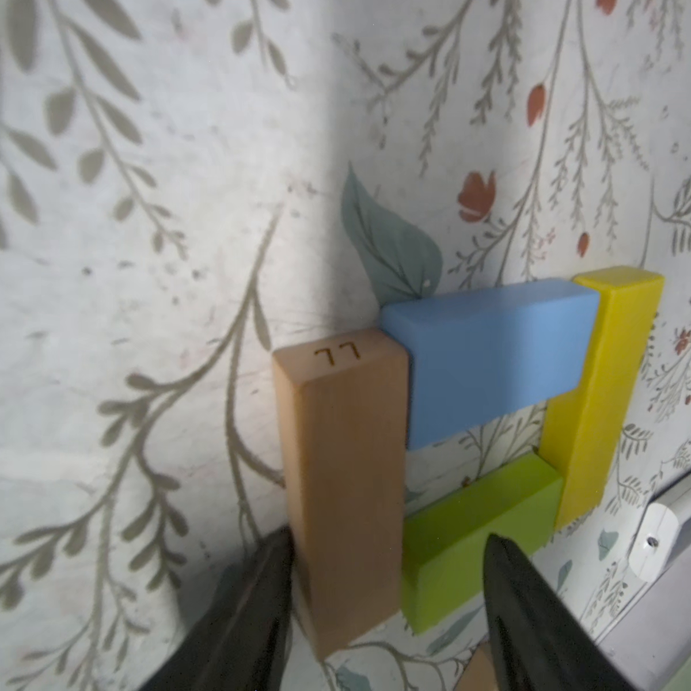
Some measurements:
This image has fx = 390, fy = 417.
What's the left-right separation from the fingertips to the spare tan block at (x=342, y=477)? 0.4 inches left
